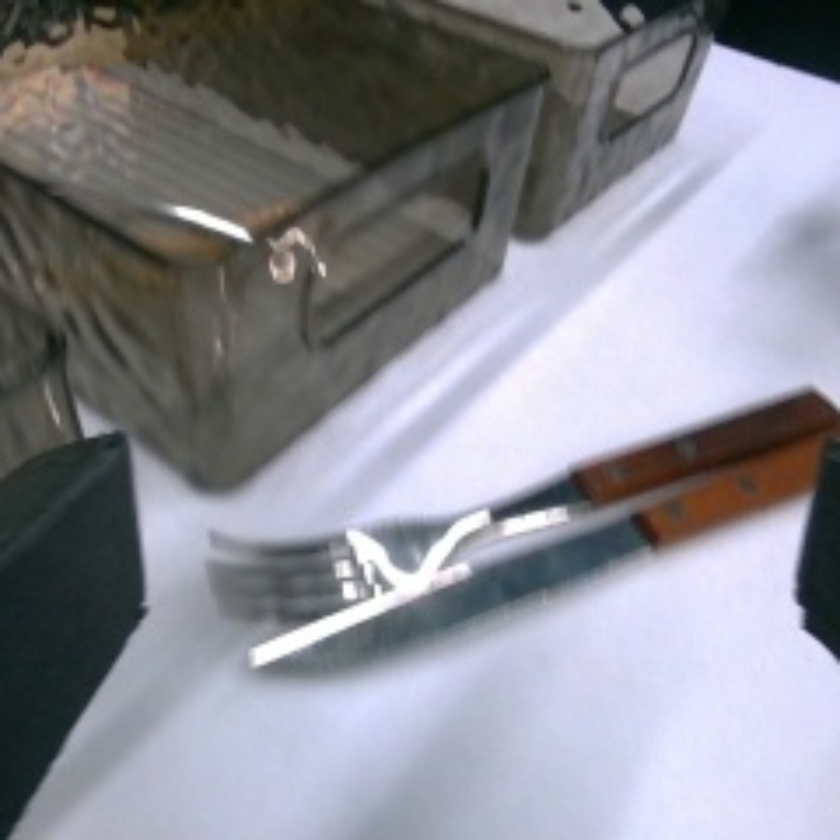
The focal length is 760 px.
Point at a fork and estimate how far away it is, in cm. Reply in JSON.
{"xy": [285, 582], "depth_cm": 19.2}
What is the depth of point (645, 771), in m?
0.169
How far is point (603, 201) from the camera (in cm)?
33.8
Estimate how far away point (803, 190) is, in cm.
36.3
